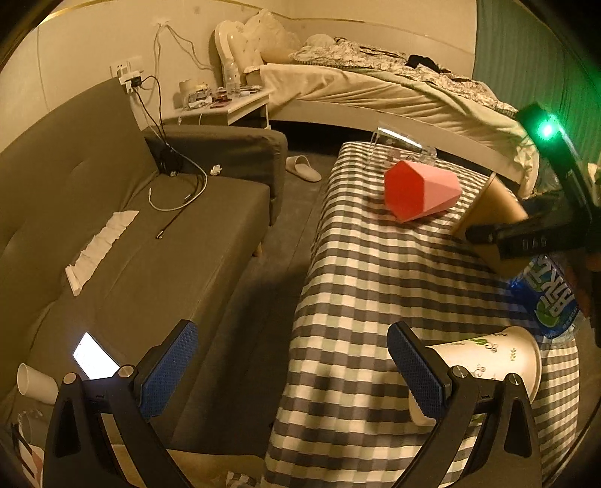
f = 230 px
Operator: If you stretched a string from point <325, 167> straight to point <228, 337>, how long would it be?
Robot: 1.051 metres
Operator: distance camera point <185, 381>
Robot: 0.388 metres
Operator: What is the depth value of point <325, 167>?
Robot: 1.272 metres
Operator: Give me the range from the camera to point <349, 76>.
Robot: 0.939 metres
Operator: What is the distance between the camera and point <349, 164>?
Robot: 0.319 metres
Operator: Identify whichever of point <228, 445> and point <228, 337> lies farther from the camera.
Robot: point <228, 337>
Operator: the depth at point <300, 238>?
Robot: 0.940 metres
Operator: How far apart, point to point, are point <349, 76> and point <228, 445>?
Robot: 1.651 metres
